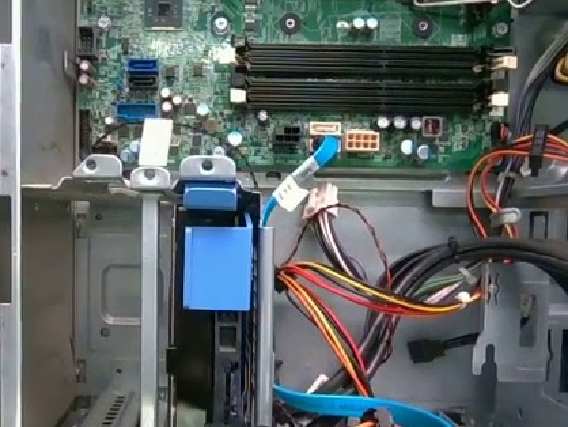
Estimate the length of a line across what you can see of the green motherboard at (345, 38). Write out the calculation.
Actual size ≈ 24.2 cm
Edges: (79, 37), (509, 40)
Size in pixels = √((509 − 79)² + (40 − 37)²) = 430 px
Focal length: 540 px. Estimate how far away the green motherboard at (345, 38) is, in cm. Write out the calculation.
Distance from the camera = focal length × actual size / size in pixels = 540 × 24.2 / 430 = 30.4 cm
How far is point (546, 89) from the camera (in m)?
0.313
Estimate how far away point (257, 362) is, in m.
0.181
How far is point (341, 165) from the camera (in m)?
0.309
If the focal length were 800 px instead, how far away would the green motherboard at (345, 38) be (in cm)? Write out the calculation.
Distance from the camera = focal length × actual size / size in pixels = 800 × 24.2 / 430 = 45.0 cm
